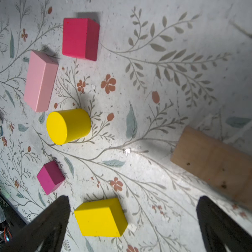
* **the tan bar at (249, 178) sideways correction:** 6.9 cm to the right
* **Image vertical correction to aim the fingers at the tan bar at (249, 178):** up
